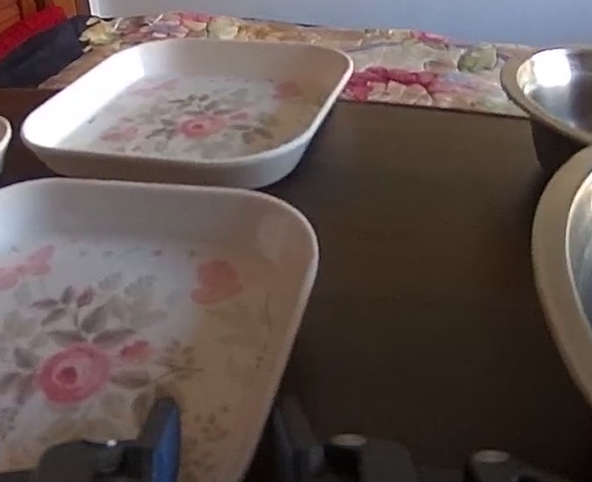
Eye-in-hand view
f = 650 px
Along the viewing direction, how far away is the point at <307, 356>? It's roughly 18.5 centimetres from the lens.
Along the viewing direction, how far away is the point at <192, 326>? It's roughly 17.4 centimetres from the lens.
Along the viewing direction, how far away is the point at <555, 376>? It's roughly 17.5 centimetres from the lens.
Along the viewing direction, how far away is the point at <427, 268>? It's roughly 21.7 centimetres from the lens.
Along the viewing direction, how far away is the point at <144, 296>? It's roughly 18.5 centimetres from the lens.
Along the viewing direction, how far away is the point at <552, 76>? It's roughly 26.8 centimetres from the lens.
